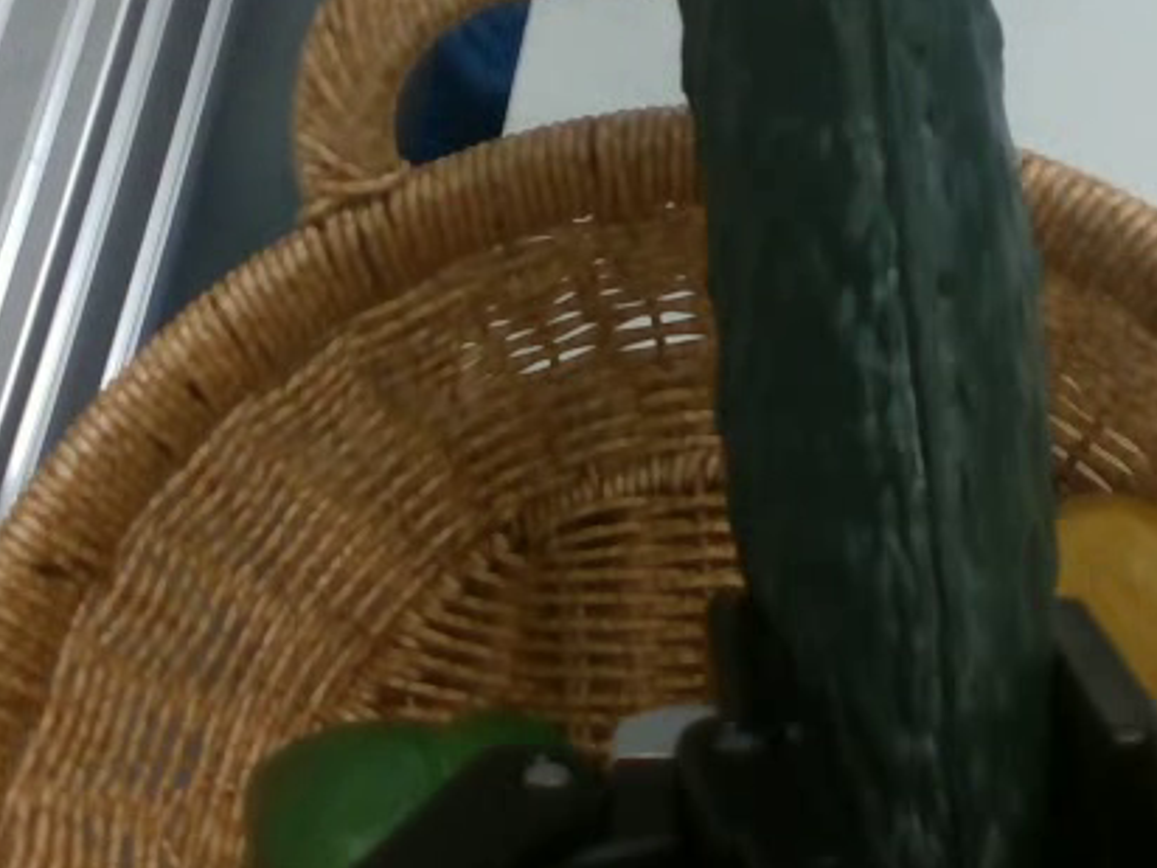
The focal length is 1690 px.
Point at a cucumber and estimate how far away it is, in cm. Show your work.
Pixel: (877, 271)
Opposite edges: (719, 342), (1037, 308)
Apparent span = √((1037 - 719)² + (342 - 308)²) = 320 px
Physical span ≈ 2.9 cm
Distance = focal length · physical span / apparent span = 1690 · 2.9 / 320 = 15.3 cm
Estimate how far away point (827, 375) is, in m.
0.147
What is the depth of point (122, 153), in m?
0.495
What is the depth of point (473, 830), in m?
0.123
